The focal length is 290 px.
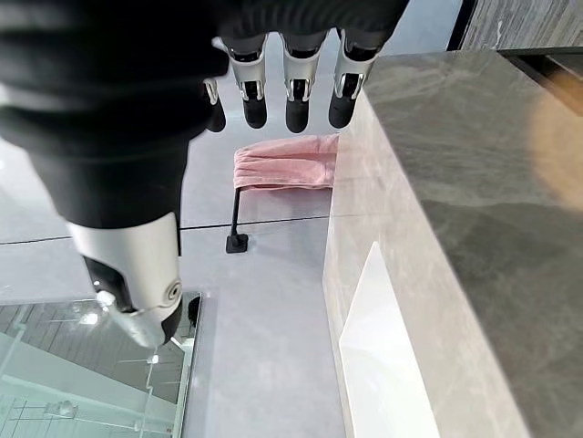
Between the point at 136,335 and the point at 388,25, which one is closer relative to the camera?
the point at 388,25

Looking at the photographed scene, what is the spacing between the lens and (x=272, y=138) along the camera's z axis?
3.919 ft

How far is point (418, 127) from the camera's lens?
0.647 feet

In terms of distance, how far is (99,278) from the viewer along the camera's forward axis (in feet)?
0.265

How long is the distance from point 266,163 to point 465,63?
0.710 metres

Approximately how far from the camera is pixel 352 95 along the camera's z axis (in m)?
0.136

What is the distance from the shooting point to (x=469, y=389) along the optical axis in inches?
4.64

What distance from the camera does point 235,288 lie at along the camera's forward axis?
0.742 m

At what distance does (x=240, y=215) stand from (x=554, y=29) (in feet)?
3.700

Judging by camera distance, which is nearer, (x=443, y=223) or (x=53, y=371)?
(x=443, y=223)

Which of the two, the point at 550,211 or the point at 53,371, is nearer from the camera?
the point at 550,211

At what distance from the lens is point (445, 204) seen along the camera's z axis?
0.149m

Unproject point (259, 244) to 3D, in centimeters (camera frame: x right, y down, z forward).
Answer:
(-5.6, 3.5, 83.4)

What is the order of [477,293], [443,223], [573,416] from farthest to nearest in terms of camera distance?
[443,223]
[477,293]
[573,416]

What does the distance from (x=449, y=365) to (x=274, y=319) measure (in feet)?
1.874

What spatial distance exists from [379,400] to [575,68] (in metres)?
0.453

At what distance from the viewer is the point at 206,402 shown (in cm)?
57.2

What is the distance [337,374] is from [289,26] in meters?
0.626

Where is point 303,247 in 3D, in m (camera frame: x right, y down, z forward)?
(0.072, 0.045, 0.812)

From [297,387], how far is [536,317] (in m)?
0.546

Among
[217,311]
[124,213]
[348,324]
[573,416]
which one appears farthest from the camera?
[217,311]

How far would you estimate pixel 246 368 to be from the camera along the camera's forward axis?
2.000 ft

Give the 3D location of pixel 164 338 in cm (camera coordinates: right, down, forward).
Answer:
(-4.5, 4.2, 11.3)
